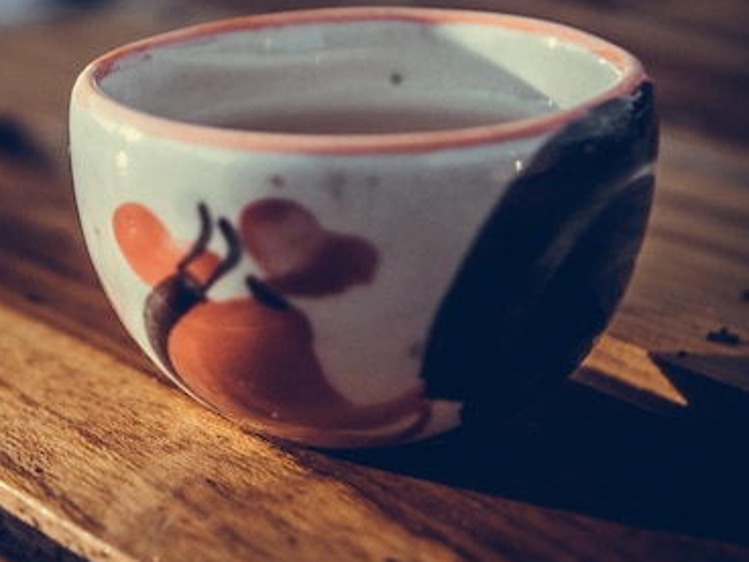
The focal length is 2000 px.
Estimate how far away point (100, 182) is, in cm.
30.2
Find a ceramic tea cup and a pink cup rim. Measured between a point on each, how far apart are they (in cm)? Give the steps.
Ceramic tea cup: at (363, 210), depth ≈ 27.7 cm
Pink cup rim: at (353, 141), depth ≈ 27.7 cm
Offset across the image ≈ 1.0 cm
Depth offset = 27.7 - 27.7 = 0.0 cm
Total distance = √(offset across the image² + depth offset²) = √(1.0² + 0.0²) = 1.0 cm
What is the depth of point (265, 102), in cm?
34.9
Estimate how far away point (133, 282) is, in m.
0.302
